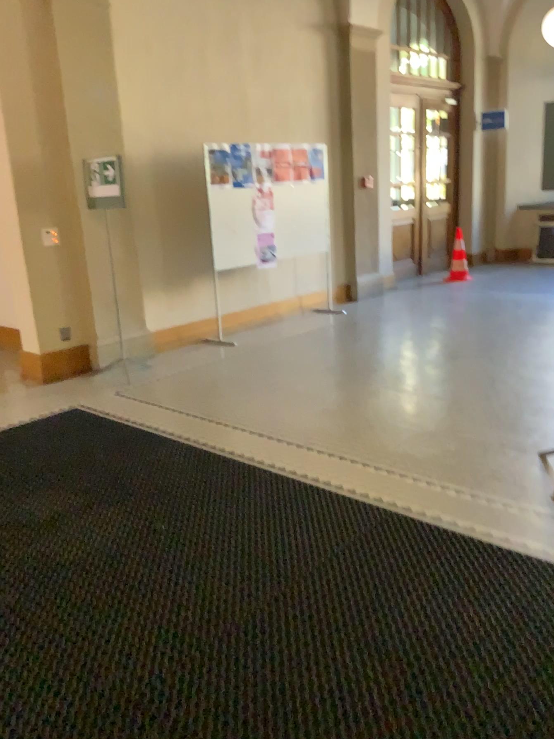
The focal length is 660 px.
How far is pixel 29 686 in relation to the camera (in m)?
2.15

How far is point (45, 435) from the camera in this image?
4.44m

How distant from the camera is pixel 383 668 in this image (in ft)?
7.01

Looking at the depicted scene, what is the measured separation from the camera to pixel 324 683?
2087 mm

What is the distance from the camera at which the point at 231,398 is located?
4.91m

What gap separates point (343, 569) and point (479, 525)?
693 mm

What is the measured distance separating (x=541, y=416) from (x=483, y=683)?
243cm

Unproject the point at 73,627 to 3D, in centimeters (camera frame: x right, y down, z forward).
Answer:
(-73, 93, 242)

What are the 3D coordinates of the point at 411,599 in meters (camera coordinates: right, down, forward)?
(0.50, 0.85, 2.46)

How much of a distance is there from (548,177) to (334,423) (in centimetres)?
195

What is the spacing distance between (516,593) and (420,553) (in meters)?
0.42

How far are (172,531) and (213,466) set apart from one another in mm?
762

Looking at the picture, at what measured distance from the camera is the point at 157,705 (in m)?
2.05

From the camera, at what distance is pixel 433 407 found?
4456mm

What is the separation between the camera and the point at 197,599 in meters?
2.54

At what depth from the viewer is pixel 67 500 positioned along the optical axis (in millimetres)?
3432

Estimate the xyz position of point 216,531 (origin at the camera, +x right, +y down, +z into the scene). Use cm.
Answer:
(-27, 73, 301)

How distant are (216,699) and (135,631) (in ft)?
1.53

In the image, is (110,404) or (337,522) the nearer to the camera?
(337,522)
